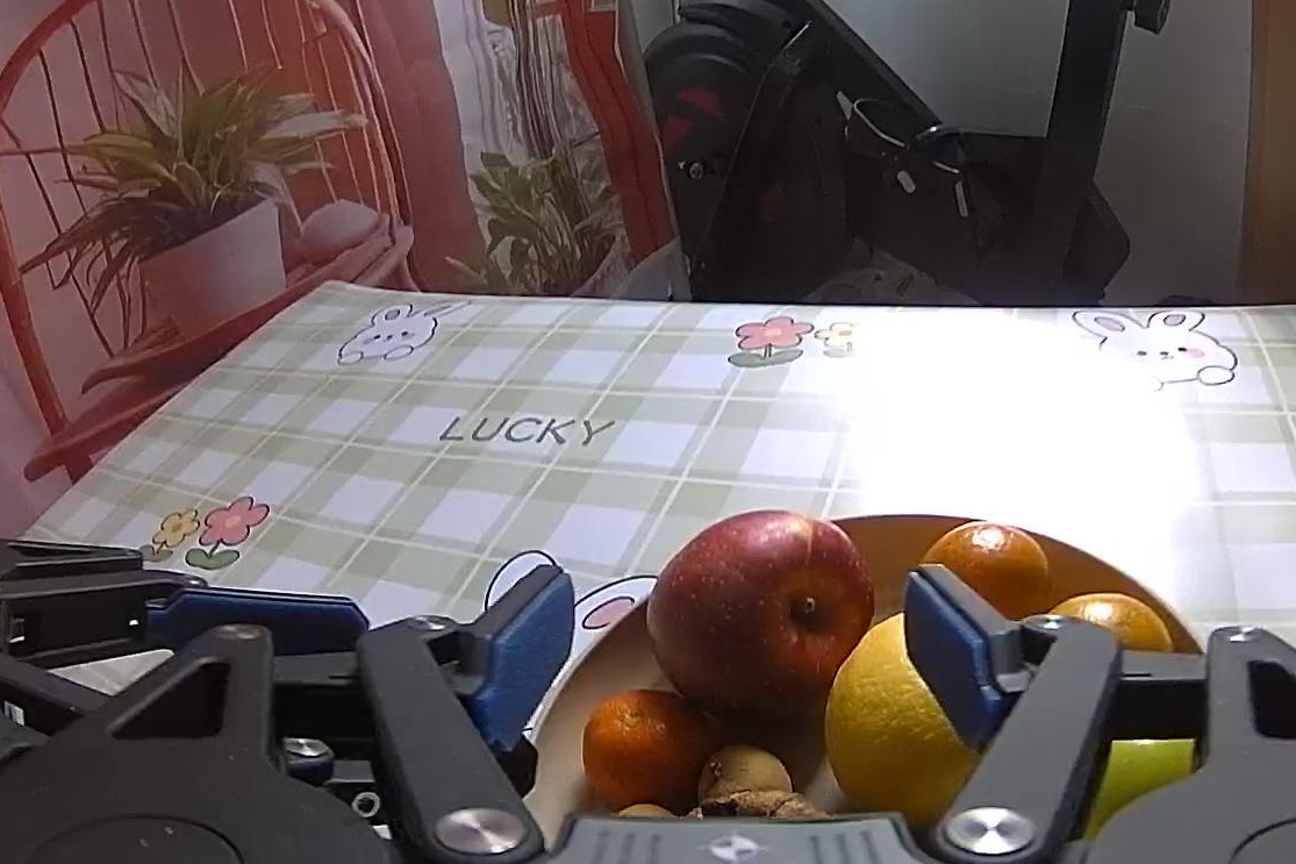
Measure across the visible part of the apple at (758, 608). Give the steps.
Physical size ≈ 6.1 cm
Endpoints: (701, 705), (812, 519)
Size in pixels = √((812 - 701)² + (705 - 519)²) = 217 px
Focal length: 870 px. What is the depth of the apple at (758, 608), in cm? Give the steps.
Distance = focal length × physical size / size in pixels = 870 × 6.1 / 217 = 24.5 cm
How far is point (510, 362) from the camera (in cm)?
48.5
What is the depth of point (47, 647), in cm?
13.6
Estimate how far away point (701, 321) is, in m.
0.491
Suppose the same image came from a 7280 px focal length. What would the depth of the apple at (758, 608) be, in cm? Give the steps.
Distance = focal length × physical size / size in pixels = 7280 × 6.1 / 217 = 204.6 cm
